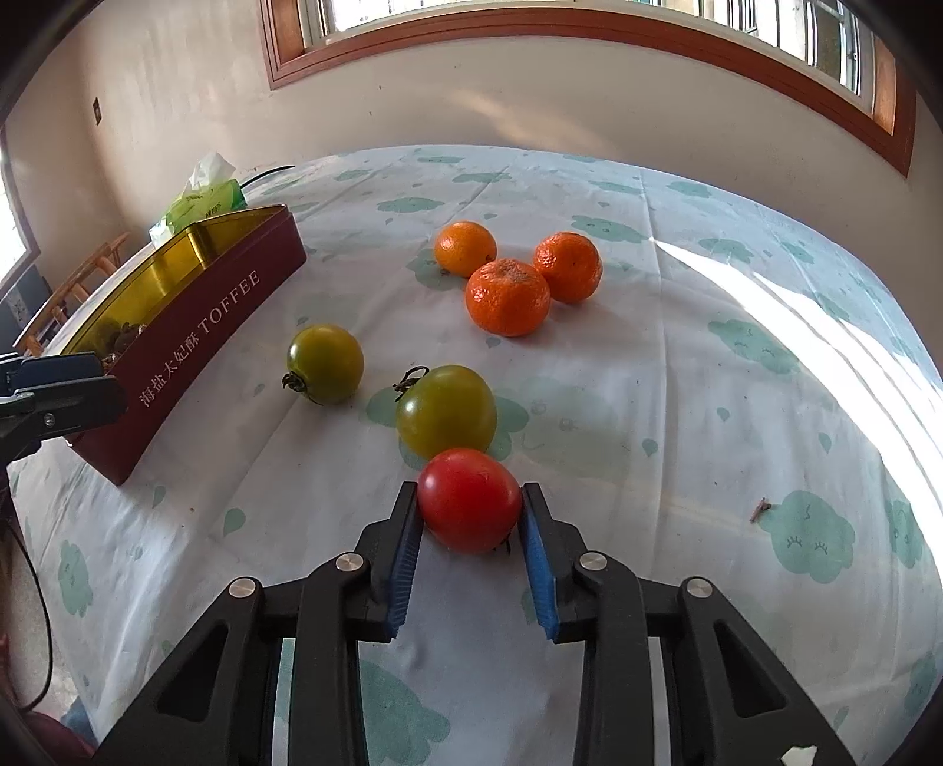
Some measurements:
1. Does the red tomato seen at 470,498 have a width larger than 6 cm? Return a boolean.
False
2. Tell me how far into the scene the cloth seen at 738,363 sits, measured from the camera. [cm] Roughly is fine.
The camera is separated from the cloth seen at 738,363 by 16 cm.
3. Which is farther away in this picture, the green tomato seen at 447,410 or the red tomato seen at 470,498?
Of the pair the green tomato seen at 447,410 and the red tomato seen at 470,498, the one farther out is the green tomato.
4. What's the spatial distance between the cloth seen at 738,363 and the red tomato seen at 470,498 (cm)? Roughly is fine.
In the real scene, the cloth seen at 738,363 and the red tomato seen at 470,498 are separated by 17 cm, point to point.
